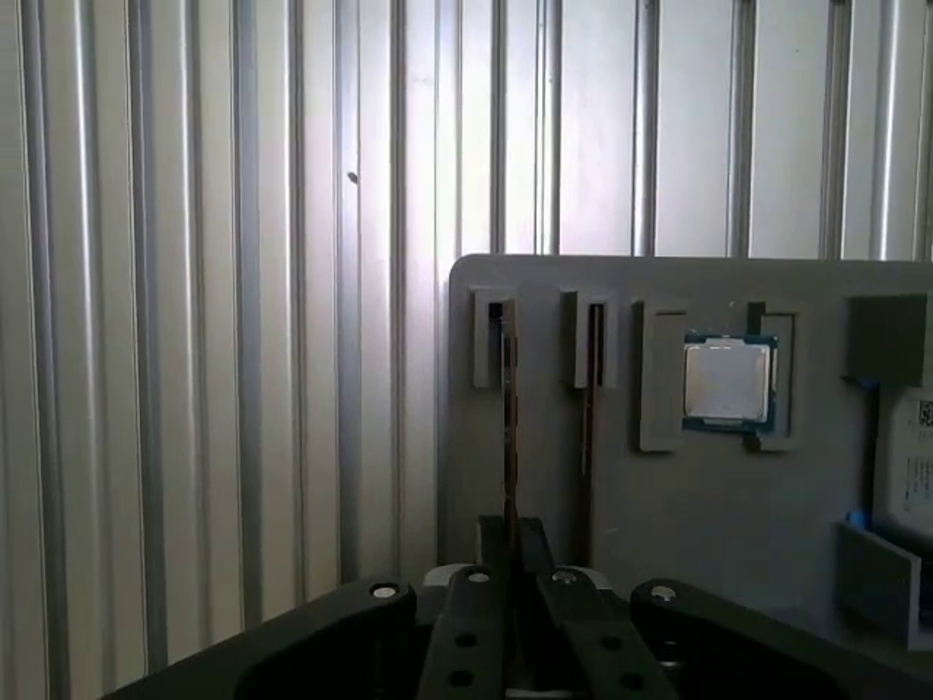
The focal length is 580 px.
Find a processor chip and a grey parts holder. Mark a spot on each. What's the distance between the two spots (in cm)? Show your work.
Processor chip: at (726, 368), depth ≈ 21.9 cm
Grey parts holder: at (726, 514), depth ≈ 23.2 cm
Gap across the image ≈ 6.0 cm
Depth gap = 23.2 - 21.9 = 1.3 cm
Distance = √(gap across the image² + depth gap²) = √(6.0² + 1.3²) = 6.1 cm
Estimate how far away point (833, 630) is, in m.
0.237
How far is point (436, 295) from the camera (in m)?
0.231
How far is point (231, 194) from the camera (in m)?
0.226
